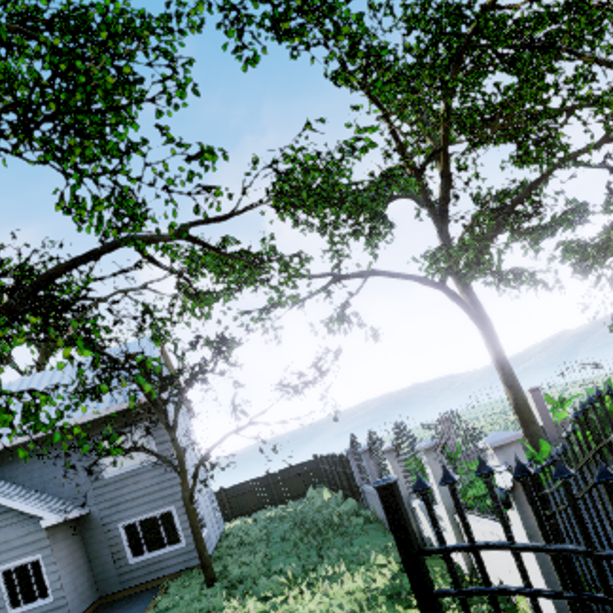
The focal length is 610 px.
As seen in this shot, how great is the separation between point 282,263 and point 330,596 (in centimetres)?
693

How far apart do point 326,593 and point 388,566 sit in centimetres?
139

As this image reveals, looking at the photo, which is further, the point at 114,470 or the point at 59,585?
the point at 114,470

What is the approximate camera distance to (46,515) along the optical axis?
16.0 m

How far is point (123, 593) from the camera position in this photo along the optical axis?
18.6 metres

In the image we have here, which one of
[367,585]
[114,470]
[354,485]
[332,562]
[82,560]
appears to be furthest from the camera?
[354,485]

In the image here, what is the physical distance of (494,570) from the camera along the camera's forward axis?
9.54m

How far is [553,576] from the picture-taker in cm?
750

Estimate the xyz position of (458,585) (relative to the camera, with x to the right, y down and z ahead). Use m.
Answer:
(0.78, 1.47, 3.10)

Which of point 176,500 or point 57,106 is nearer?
point 57,106

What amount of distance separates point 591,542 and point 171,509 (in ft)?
60.8

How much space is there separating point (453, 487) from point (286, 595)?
34.7 feet

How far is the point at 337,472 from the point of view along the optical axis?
83.4 feet

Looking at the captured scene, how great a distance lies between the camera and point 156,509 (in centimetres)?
1937

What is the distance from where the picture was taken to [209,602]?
13615 mm

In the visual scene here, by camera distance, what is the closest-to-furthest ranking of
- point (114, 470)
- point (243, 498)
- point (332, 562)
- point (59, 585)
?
point (332, 562) < point (59, 585) < point (114, 470) < point (243, 498)

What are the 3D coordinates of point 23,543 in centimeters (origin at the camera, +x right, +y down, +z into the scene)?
(-823, 692, 1601)

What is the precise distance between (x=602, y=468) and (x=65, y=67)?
8531mm

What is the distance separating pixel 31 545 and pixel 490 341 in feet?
52.7

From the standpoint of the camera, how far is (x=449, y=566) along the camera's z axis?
3129mm

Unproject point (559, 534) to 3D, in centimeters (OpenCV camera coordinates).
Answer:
(295, 275, 726)

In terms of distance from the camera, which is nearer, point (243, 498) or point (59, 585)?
point (59, 585)

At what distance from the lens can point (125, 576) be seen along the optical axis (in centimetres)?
1874
